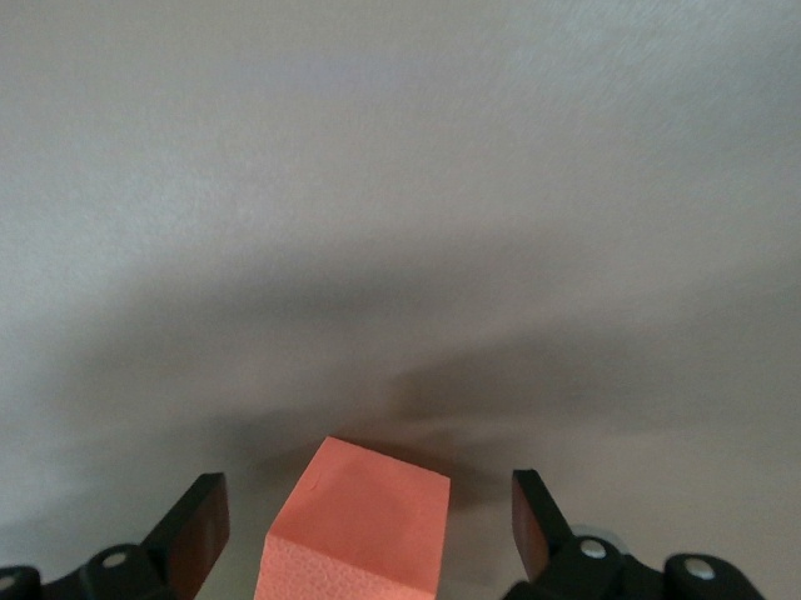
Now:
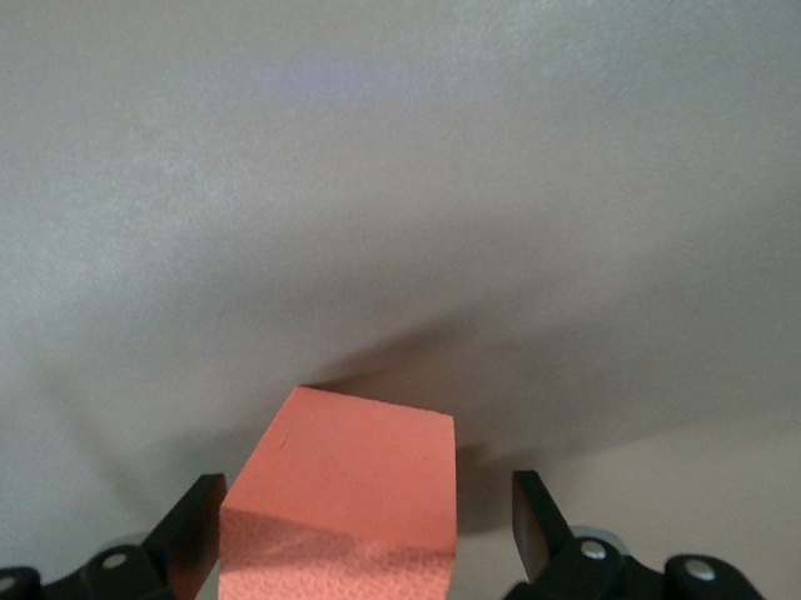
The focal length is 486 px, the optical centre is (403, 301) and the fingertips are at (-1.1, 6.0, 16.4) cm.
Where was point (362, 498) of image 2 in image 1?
[370, 543]
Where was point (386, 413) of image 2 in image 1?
[397, 469]
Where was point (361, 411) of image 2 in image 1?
[377, 466]
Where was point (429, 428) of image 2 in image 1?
[429, 488]
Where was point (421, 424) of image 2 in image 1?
[422, 484]
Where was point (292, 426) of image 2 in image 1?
[321, 475]
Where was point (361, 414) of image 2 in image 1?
[377, 468]
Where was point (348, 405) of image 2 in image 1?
[367, 458]
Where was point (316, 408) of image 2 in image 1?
[341, 458]
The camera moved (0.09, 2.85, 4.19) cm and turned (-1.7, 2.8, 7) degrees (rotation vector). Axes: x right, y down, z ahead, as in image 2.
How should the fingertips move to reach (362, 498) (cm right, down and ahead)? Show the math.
Match in image 1: (370, 543)
Lens distortion: small
Without the rotation = (370, 543) rotated by (1.7, -2.8, -7) degrees = (375, 530)
Disparity in y = 530 - 498 = 32 px
Pixels from centre = 530 - 301 = 229 px
Depth = (focal length * move down - pixels from centre * move ahead) / disparity = (486 * 2.85 - 229 * 4.19) / 32 = (1385.1 - 959.51) / 32 = 425.59 / 32 = 13.3 cm
Right of the camera = (x - centre x) * depth / focal length = (362 - 403) * 13.3 / 486 = -1.1 cm
Down from the camera = (y - centre y) * depth / focal length = (498 - 301) * 13.3 / 486 = 5.4 cm
Offset = (right, down, depth) - fingertips = (-1.1, 5.4, 13.3) - (-1.1, 6.0, 16.4) = (0.0, -0.6, -3.1) cm
Between the fingers? maybe
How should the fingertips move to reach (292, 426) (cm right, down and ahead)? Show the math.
Match in image 1: (321, 475)
Lens distortion: small
Without the rotation = (321, 475) rotated by (1.7, -2.8, -7) degrees = (318, 470)
Disparity in y = 470 - 426 = 44 px
Pixels from centre = 470 - 301 = 169 px
Depth = (focal length * move down - pixels from centre * move ahead) / disparity = (486 * 2.85 - 169 * 4.19) / 44 = (1385.1 - 708.11) / 44 = 676.99 / 44 = 15.4 cm
Right of the camera = (x - centre x) * depth / focal length = (292 - 403) * 15.4 / 486 = -3.5 cm
Down from the camera = (y - centre y) * depth / focal length = (426 - 301) * 15.4 / 486 = 4.0 cm
Offset = (right, down, depth) - fingertips = (-3.5, 4.0, 15.4) - (-1.1, 6.0, 16.4) = (-2.4, -2.0, -1.0) cm
Between the fingers? no
